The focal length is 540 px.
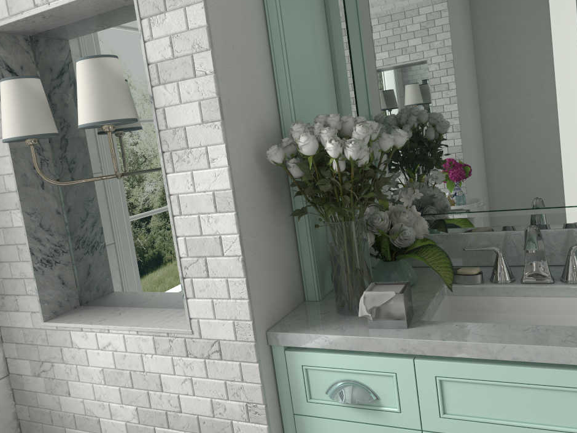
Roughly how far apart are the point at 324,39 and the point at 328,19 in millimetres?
91

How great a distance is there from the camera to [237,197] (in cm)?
161

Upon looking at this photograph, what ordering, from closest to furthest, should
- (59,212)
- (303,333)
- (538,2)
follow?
(303,333) → (538,2) → (59,212)

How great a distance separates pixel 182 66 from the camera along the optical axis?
62.0 inches

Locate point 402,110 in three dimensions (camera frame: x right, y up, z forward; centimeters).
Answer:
(45, 41, 211)

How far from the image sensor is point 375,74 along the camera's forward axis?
2.13 meters

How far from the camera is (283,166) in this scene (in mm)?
1676

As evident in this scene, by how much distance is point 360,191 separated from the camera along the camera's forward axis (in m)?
1.65

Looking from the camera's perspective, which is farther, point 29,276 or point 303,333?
point 29,276

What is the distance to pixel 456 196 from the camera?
6.84 ft

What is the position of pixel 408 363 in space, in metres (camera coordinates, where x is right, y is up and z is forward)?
(0.33, -0.41, 1.53)

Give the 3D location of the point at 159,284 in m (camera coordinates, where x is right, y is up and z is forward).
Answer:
(-0.48, -0.25, 2.02)

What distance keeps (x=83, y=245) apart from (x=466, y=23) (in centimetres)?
168

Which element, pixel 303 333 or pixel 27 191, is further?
pixel 27 191

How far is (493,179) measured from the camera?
201cm

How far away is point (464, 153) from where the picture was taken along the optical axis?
6.70ft

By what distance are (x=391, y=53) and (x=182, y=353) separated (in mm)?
1341

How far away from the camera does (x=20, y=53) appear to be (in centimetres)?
203

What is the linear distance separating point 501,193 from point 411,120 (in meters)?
0.43

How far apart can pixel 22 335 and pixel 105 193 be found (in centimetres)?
67

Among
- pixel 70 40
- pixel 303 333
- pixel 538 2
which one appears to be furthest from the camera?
pixel 70 40

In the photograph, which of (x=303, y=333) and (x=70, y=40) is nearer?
(x=303, y=333)

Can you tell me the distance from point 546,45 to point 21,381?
2351mm
